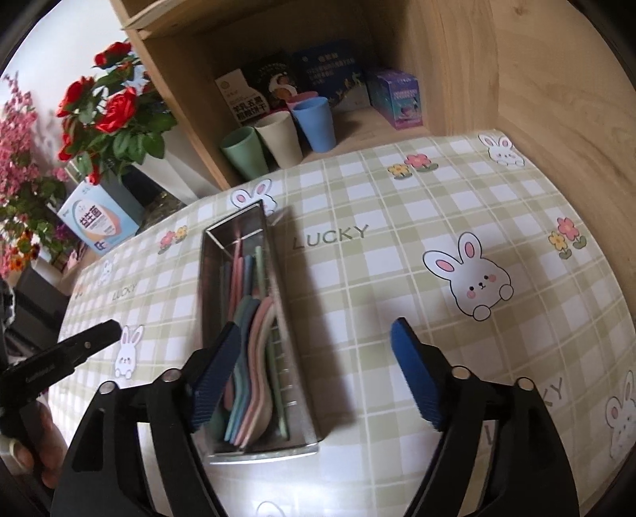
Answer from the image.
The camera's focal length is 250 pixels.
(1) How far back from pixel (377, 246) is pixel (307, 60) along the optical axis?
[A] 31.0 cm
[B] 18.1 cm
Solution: [B]
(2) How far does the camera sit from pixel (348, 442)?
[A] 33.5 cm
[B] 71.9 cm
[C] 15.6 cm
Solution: [C]
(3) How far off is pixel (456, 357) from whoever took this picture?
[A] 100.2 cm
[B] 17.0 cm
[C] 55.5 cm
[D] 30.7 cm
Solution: [B]
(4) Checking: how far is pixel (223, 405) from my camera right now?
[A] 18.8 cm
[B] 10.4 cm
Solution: [A]
